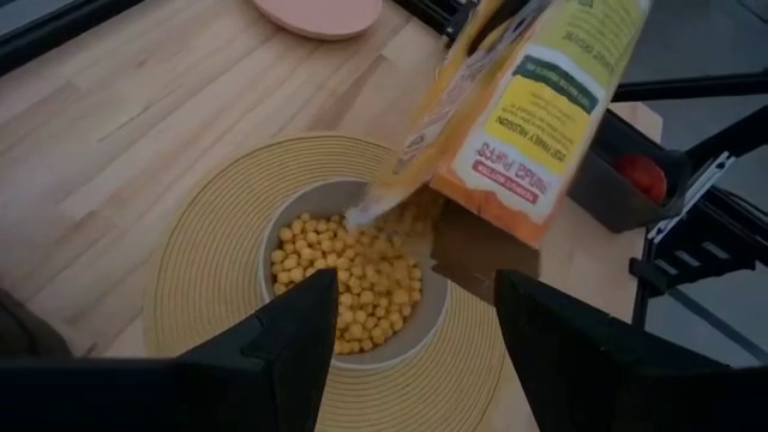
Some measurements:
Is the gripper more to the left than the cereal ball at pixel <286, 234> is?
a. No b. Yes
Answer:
a.
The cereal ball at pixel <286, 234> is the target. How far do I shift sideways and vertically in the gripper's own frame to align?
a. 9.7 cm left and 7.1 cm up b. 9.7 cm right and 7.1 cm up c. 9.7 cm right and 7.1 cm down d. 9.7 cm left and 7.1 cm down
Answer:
d.
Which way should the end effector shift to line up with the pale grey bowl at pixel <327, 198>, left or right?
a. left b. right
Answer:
a.
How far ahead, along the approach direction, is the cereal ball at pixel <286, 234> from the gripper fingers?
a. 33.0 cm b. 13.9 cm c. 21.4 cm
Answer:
c.
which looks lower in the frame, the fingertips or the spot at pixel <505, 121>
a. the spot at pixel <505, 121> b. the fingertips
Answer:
b.
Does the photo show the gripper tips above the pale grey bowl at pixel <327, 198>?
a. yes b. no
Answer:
b.
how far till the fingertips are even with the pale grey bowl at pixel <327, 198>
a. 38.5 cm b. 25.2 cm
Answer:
b.
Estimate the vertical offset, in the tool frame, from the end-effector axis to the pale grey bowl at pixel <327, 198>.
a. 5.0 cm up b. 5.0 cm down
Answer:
b.
